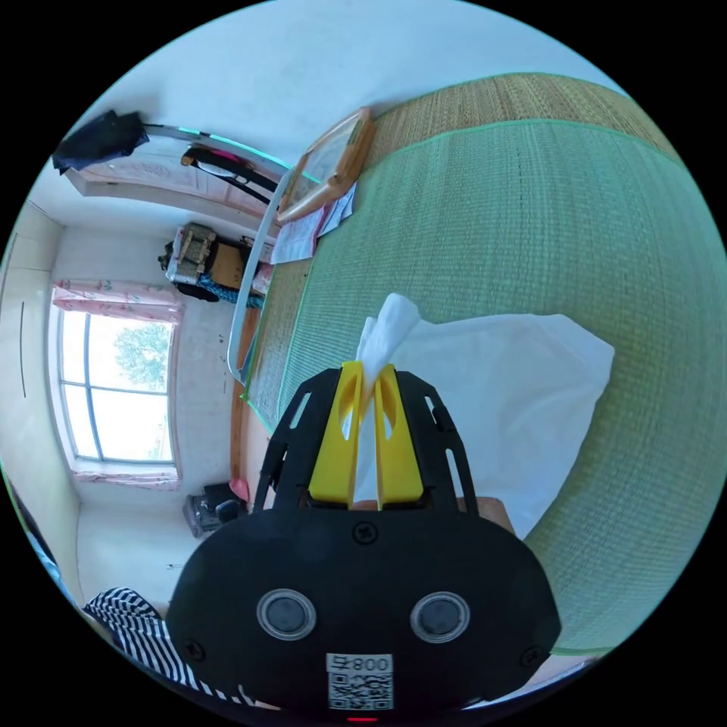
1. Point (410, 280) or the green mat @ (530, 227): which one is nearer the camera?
The green mat @ (530, 227)
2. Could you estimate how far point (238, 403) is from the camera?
Around 314.5 centimetres
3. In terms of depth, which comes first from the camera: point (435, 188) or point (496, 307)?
Point (496, 307)
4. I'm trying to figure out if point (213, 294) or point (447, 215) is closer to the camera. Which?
Point (447, 215)
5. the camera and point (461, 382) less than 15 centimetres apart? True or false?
False
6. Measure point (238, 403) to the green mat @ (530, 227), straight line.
Around 386.8 centimetres
